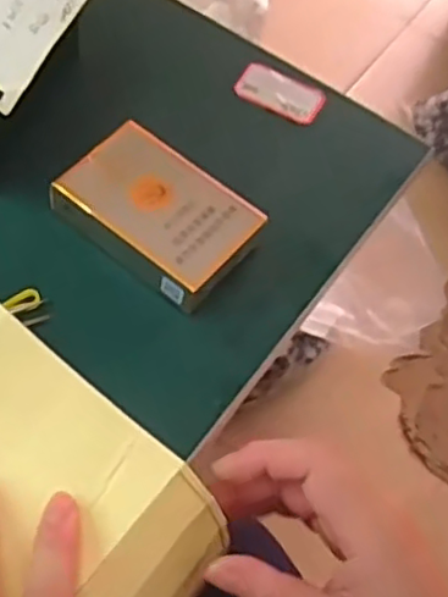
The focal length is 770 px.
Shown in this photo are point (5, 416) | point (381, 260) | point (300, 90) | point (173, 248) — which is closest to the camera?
point (5, 416)

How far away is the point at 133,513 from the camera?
31.1 centimetres

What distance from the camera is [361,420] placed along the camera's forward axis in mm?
1122

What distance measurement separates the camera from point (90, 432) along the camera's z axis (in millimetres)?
323

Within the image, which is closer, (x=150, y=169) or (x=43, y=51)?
(x=43, y=51)

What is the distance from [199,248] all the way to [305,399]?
2.610 feet

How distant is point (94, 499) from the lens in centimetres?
31.1

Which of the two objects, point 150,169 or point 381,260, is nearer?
point 150,169

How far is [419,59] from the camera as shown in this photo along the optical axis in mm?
1539

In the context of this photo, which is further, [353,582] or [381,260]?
[381,260]

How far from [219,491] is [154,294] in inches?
3.74

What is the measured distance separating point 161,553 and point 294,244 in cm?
16.7

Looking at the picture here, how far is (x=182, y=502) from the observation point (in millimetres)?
323

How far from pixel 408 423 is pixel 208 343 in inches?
33.85

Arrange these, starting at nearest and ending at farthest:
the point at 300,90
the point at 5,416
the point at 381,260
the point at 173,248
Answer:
the point at 5,416, the point at 173,248, the point at 300,90, the point at 381,260

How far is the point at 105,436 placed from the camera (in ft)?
1.061

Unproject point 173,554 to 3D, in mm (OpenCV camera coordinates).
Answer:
(-21, 108, 320)

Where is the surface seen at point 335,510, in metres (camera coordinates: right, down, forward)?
(0.045, 0.087, 0.320)

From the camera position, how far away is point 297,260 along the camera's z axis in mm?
391

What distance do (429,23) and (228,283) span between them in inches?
53.64

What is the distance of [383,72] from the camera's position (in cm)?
154.6

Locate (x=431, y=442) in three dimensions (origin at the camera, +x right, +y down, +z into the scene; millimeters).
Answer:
(293, 207, 1133)
